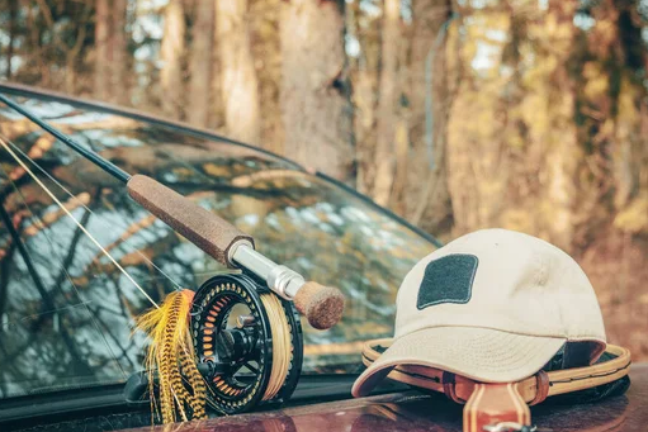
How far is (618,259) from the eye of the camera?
12.8 meters

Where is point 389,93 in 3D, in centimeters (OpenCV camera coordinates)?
(112, -209, 1434)

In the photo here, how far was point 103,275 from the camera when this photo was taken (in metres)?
2.01

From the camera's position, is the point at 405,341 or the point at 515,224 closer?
the point at 405,341

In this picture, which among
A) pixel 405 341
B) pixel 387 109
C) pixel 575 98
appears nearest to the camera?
pixel 405 341

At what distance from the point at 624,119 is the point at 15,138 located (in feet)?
33.9

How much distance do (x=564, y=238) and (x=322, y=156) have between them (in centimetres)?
834

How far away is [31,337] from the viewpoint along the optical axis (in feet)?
5.83

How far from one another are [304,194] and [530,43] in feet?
33.4

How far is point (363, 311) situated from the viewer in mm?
2548

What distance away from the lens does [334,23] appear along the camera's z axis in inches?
215

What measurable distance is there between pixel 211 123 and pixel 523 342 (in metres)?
13.2

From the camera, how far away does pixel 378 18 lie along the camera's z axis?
660 inches

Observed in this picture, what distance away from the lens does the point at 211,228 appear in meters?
1.67

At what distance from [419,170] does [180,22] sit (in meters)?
6.01

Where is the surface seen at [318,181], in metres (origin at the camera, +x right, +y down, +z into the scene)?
(-0.02, -0.12, 2.99)

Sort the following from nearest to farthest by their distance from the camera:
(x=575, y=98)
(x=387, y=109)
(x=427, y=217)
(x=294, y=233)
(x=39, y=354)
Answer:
(x=39, y=354)
(x=294, y=233)
(x=427, y=217)
(x=575, y=98)
(x=387, y=109)

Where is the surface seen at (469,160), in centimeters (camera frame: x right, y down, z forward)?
(309, -118, 1783)

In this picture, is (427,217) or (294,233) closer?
(294,233)

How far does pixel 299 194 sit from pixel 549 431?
157 cm

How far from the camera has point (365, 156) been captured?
51.7 feet

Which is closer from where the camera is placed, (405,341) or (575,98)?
(405,341)

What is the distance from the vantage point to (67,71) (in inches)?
575
